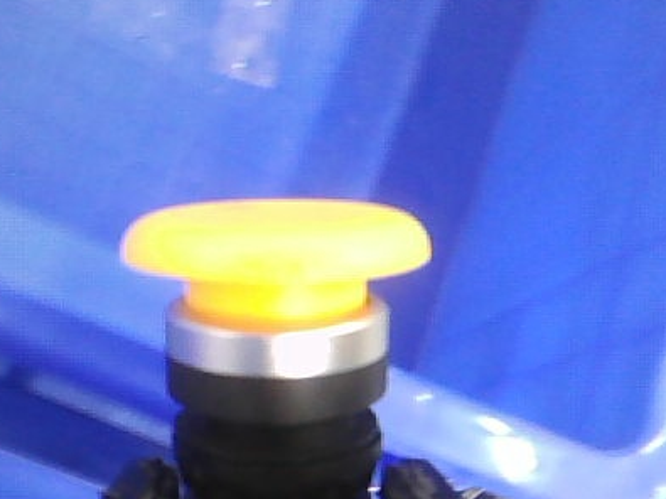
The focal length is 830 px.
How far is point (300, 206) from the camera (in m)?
0.123
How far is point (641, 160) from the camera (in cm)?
25.9
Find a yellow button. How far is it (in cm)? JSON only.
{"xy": [262, 263], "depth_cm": 10.7}
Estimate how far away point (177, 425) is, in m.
0.121
